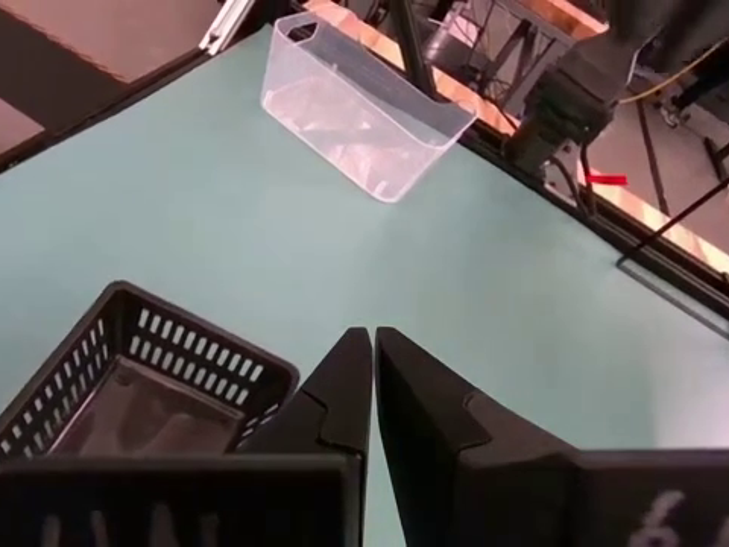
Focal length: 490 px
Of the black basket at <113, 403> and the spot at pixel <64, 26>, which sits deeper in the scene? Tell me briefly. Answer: Farther: the spot at pixel <64, 26>
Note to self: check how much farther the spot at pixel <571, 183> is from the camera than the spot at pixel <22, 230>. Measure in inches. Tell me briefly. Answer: Something like 14.0 inches.
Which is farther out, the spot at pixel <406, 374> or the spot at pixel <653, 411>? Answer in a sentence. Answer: That's the spot at pixel <653, 411>.
